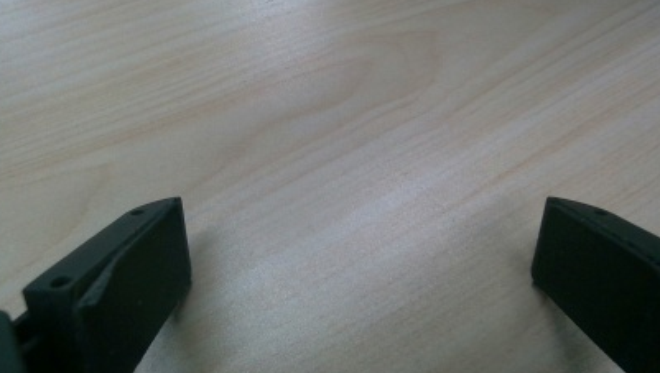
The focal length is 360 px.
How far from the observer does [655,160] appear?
0.409 ft

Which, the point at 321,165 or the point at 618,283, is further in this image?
the point at 321,165

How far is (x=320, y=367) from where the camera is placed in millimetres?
98

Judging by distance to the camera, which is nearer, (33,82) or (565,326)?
(565,326)

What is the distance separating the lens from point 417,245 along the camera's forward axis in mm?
113

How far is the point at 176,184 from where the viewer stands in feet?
0.40

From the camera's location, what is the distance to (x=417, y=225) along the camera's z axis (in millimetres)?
116

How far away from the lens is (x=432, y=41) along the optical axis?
0.494ft

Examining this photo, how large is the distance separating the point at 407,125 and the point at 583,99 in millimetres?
70

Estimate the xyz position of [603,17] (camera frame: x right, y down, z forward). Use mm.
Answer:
(119, -74, 157)

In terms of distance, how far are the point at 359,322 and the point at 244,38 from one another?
0.402 ft

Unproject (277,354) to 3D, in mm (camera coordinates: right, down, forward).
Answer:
(-15, 47, 99)

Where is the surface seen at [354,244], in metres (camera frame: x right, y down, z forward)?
(0.008, 0.018, 0.113)

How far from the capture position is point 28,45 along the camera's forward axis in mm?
150

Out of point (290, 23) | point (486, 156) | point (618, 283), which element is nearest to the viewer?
point (618, 283)

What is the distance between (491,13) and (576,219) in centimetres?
12.3

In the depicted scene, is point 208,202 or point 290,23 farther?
point 290,23

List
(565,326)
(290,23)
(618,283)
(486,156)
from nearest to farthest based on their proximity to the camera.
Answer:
(618,283)
(565,326)
(486,156)
(290,23)

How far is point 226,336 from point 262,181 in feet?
0.16

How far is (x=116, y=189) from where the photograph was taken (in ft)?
0.40

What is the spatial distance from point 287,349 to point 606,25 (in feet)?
0.60

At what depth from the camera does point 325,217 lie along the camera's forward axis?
117 mm

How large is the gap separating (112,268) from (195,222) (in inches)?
2.26
